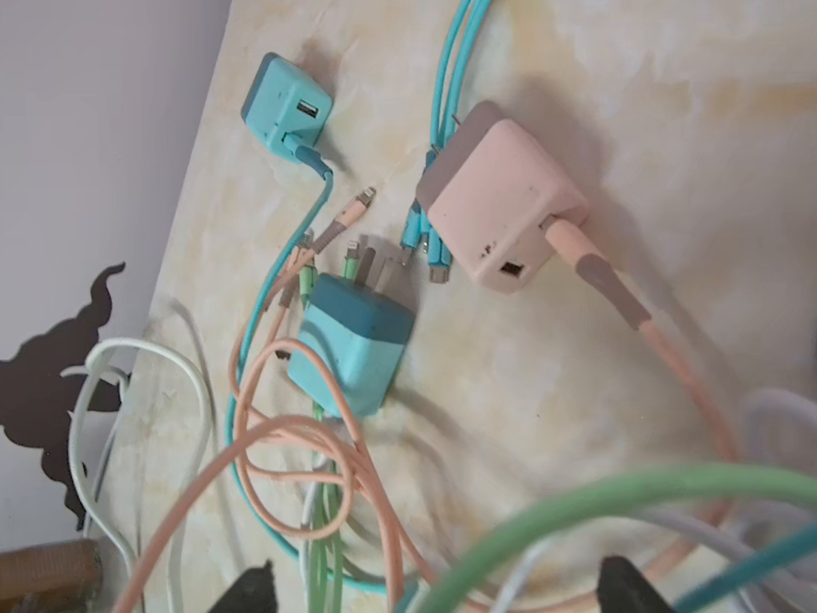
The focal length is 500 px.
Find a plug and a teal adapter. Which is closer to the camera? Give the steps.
Plug: pixel (496, 188), depth ~ 15.6 cm
Teal adapter: pixel (288, 105), depth ~ 26.2 cm
Depths: 15.6 < 26.2
Closer to the camera: plug
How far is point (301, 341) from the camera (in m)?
0.202
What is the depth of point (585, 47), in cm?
17.0
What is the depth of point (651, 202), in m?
0.147
